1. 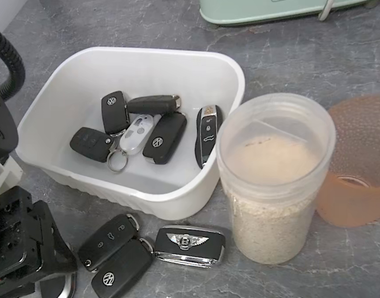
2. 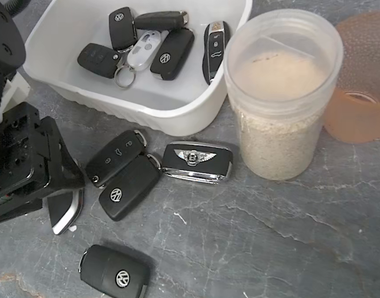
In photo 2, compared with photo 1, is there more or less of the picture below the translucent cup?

more

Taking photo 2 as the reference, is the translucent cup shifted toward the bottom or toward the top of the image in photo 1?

toward the bottom

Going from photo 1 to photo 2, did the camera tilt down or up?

down

